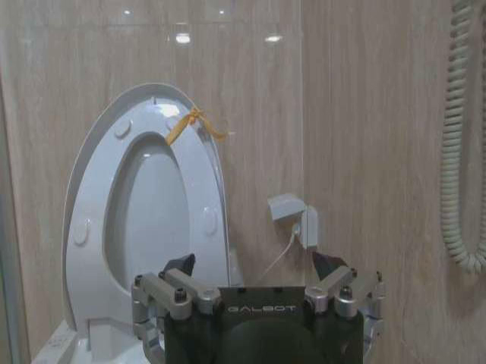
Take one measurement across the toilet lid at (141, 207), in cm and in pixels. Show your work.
Actual size ≈ 35.9 cm
Endpoints: (65, 213), (224, 202)
Size in the image = √((224 − 65)² + (213 − 202)²) = 159 px
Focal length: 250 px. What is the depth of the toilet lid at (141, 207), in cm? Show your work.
Distance from the camera = focal length × actual size / size in the image = 250 × 35.9 / 159 = 56.4 cm
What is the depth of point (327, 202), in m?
0.724
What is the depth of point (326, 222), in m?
0.734
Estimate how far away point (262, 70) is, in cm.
90.2
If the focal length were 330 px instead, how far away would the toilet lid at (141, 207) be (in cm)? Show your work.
Distance from the camera = focal length × actual size / size in the image = 330 × 35.9 / 159 = 74.5 cm
